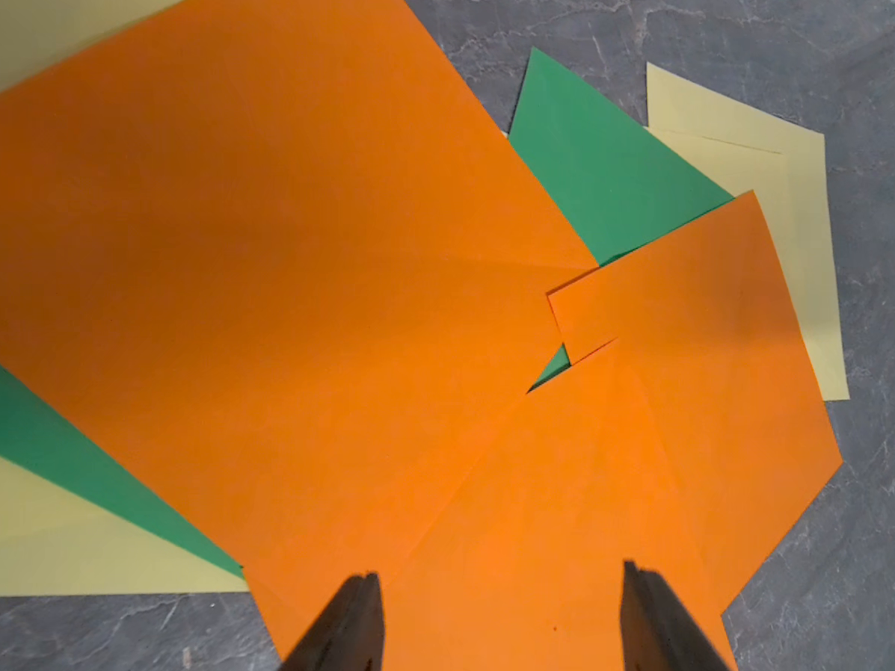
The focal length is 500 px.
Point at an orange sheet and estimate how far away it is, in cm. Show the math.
Pixel: (689, 302)
Edges: (647, 246), (790, 527)
Size in pixels = √((790 − 647)² + (527 − 246)²) = 315 px
True size ≈ 19.2 cm
Distance = focal length × true size / size in pixels = 500 × 19.2 / 315 = 30.5 cm
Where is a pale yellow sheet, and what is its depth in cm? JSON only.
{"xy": [689, 115], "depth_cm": 31.0}
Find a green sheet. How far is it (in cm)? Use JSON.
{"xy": [629, 193], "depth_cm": 27.6}
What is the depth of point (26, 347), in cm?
14.5
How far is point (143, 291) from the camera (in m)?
0.160
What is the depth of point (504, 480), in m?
0.218
